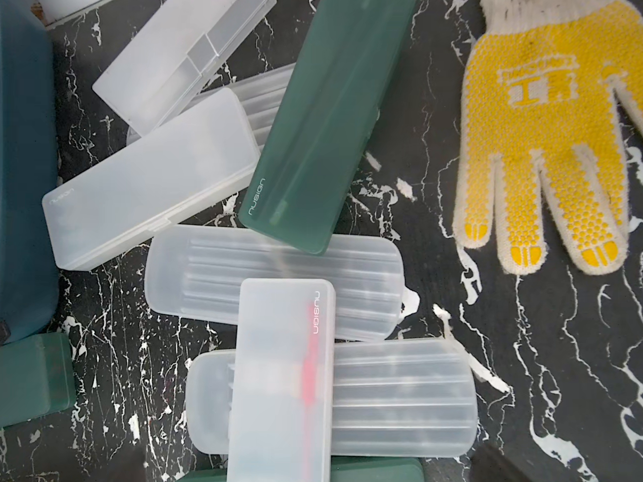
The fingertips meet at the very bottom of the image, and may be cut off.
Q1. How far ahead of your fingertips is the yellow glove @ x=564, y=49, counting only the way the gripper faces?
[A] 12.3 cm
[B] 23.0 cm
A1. [B]

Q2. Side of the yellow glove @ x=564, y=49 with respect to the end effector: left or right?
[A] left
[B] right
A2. [B]

